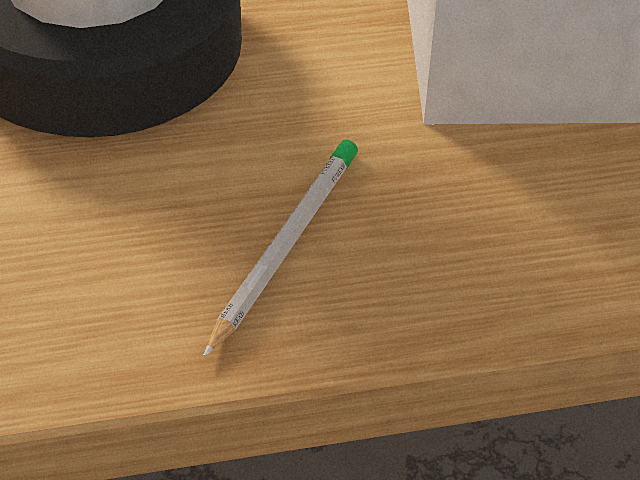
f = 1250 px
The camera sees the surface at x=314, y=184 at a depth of 42.7 cm.
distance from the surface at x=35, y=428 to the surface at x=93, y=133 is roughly 12.3 cm
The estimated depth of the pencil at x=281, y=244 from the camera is 40.7 cm.
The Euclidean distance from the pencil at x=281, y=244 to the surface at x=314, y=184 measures 3.0 cm.
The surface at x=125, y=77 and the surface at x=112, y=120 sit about 1.9 cm from each other.
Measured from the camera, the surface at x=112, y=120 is 44.2 cm away.
